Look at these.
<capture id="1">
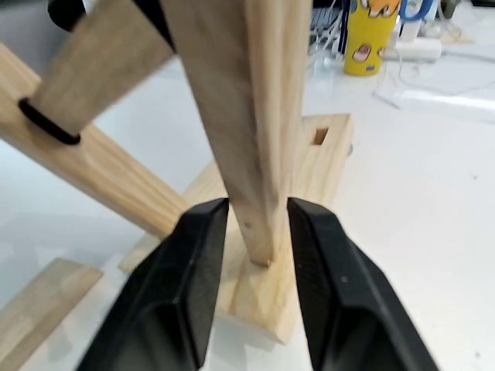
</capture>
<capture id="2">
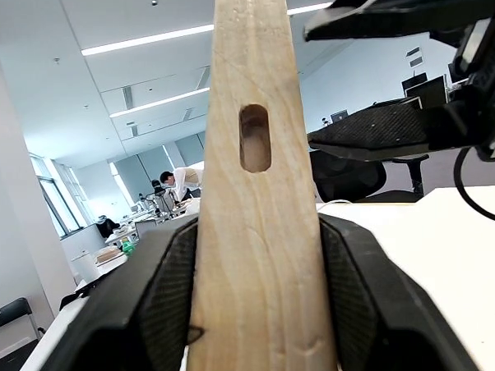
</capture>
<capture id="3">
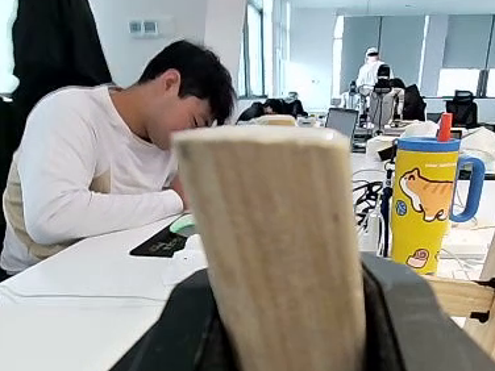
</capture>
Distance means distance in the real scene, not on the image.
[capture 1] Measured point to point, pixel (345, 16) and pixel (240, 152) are 0.53 m apart.
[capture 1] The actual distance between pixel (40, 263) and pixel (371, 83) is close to 0.53 m.
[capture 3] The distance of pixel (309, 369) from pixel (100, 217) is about 0.76 m.
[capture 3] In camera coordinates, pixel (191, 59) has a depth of 0.93 m.
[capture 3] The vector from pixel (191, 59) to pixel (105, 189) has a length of 0.33 m.
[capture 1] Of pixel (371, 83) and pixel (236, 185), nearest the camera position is pixel (236, 185).
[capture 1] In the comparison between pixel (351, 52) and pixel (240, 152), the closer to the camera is pixel (240, 152).
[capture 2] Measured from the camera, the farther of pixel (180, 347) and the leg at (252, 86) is the leg at (252, 86).
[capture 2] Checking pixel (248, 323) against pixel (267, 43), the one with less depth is pixel (248, 323).
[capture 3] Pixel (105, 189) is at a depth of 0.88 m.
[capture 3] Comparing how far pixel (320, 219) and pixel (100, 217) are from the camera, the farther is pixel (100, 217).
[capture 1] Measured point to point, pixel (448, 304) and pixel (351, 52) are 0.45 m apart.
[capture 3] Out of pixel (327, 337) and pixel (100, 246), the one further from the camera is pixel (100, 246).
